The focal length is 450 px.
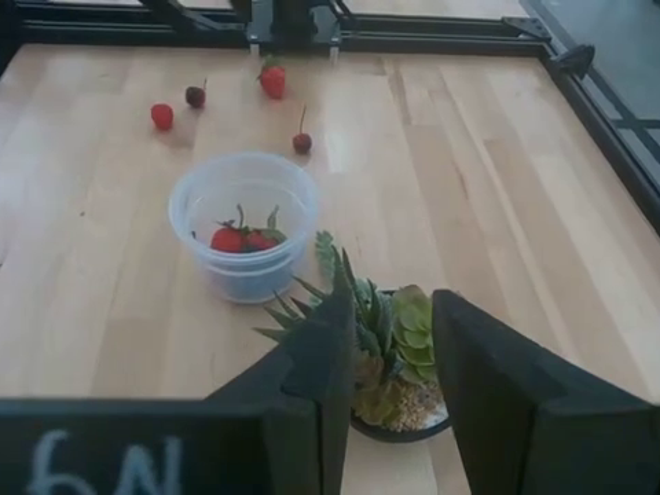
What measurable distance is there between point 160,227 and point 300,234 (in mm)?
163

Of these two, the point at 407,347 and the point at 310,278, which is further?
the point at 310,278

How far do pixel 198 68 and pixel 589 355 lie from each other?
0.545m

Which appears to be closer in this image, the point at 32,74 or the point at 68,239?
the point at 68,239

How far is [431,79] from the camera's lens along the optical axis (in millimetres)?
597

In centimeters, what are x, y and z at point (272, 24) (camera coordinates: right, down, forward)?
(-7.6, -30.0, 59.7)

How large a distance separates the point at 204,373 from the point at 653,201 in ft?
1.577

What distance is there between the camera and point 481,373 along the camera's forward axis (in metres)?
0.074

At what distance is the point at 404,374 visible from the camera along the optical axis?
0.264 metres

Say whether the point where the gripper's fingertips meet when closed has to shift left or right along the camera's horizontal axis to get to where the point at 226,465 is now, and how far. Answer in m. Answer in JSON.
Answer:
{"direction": "left", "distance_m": 0.024}

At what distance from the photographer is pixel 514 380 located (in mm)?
63

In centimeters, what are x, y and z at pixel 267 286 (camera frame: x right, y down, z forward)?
(-4.7, 3.0, 34.3)

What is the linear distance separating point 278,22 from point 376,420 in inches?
21.07

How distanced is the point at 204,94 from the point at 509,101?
15.31 inches

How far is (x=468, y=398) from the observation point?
0.081m

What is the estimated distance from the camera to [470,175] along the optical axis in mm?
483

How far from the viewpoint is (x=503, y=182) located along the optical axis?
48.0 cm

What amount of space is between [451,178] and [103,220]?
0.349 m

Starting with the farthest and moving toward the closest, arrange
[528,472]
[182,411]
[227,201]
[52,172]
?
1. [52,172]
2. [227,201]
3. [528,472]
4. [182,411]

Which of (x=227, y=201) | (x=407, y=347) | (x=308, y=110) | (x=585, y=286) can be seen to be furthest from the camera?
(x=308, y=110)

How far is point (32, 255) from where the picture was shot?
38.4 centimetres

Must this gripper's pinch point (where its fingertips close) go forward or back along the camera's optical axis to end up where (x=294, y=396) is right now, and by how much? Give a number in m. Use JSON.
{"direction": "back", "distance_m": 0.050}

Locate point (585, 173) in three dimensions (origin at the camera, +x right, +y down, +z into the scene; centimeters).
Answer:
(29.6, -8.5, 49.9)

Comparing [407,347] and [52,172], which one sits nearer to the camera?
[407,347]

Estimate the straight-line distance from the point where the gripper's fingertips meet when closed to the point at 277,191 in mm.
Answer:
275

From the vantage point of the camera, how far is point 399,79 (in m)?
0.592

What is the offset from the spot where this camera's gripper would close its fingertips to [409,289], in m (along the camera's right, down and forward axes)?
(0.039, 0.010, 0.193)
